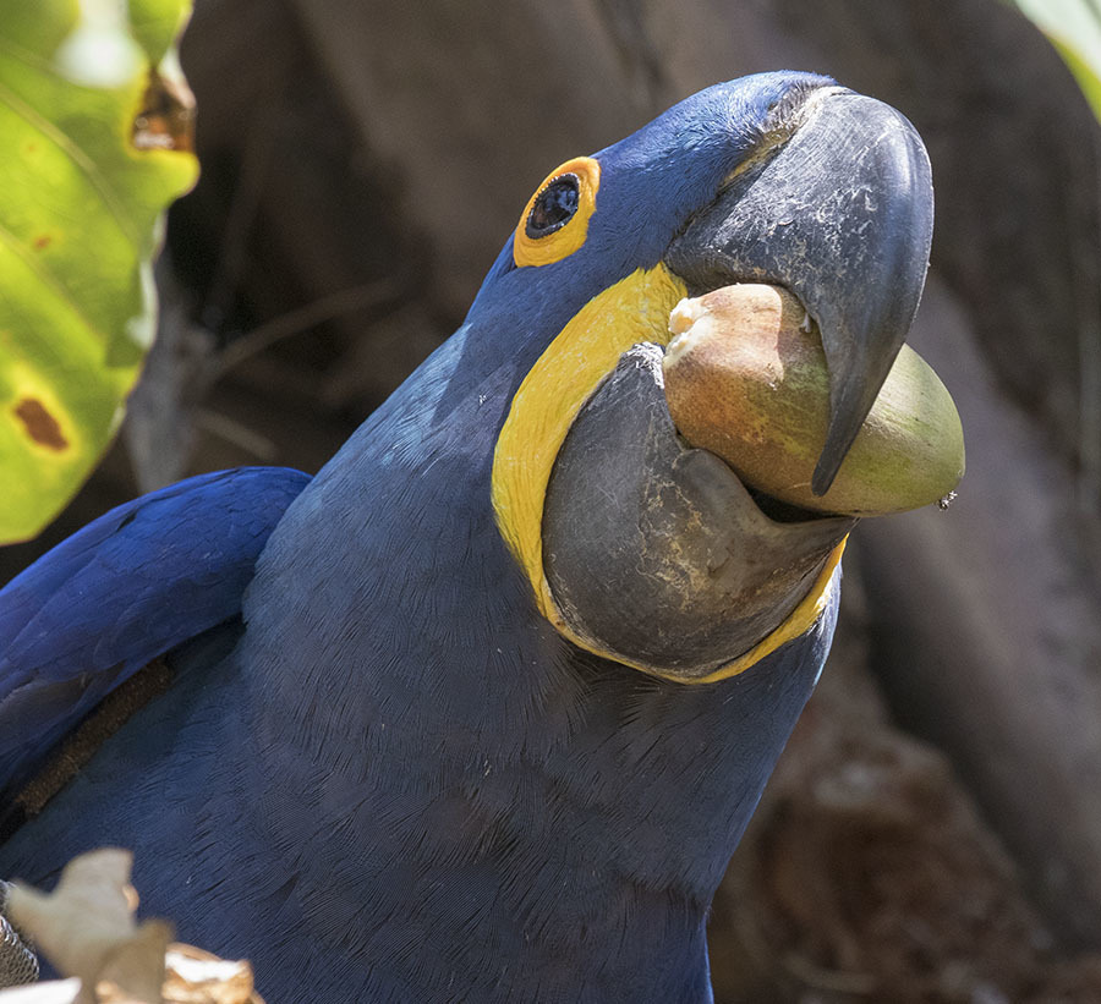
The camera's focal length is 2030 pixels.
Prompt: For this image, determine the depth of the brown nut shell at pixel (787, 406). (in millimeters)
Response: 403 mm

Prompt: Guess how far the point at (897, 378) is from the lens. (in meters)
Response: 0.408 m

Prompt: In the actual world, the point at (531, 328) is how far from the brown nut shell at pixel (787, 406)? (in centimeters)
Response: 8.8 cm

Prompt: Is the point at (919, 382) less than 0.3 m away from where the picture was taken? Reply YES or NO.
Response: NO

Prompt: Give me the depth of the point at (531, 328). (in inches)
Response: 18.6 in

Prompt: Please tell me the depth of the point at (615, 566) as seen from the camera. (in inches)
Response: 17.0 in

